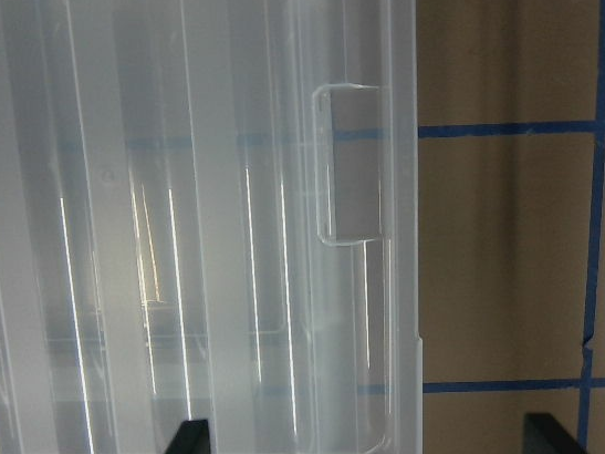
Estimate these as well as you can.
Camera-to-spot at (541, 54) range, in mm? 440
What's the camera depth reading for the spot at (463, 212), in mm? 464
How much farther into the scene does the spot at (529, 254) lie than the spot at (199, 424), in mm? 327
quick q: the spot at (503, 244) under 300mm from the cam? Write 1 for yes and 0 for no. 0
